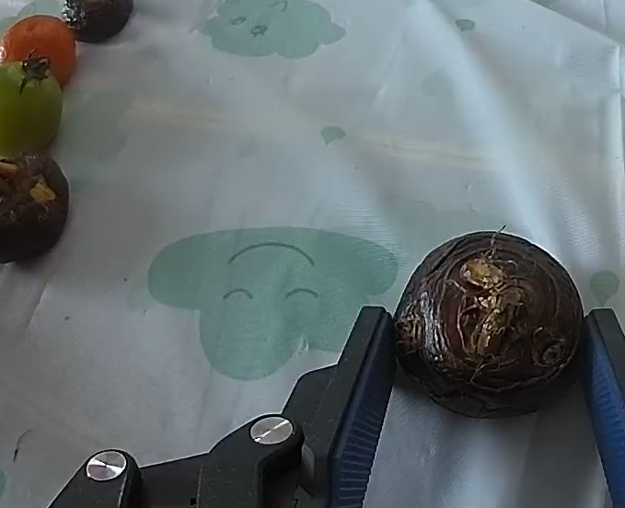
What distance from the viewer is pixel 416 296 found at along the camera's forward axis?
4.53 inches

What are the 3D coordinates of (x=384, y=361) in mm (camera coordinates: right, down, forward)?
(14, 21, 112)

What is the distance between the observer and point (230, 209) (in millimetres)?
166

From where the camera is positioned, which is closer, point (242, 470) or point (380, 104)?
point (242, 470)

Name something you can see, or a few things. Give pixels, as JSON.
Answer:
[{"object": "brown water chestnut", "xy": [489, 336]}]

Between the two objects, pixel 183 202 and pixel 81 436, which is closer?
pixel 81 436

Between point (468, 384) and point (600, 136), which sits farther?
point (600, 136)

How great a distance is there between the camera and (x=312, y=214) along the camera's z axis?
15.8 cm

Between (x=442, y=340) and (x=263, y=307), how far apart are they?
5.4 centimetres

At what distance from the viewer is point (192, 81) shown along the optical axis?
0.671ft

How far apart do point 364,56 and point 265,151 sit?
51 mm

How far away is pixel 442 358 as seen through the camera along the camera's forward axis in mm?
106

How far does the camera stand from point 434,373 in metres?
0.109

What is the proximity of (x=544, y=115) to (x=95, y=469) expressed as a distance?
0.148m

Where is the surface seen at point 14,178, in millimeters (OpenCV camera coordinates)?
(-99, -20, 165)

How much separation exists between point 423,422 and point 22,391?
115mm

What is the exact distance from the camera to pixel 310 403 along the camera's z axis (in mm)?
95

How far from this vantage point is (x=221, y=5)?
231 millimetres
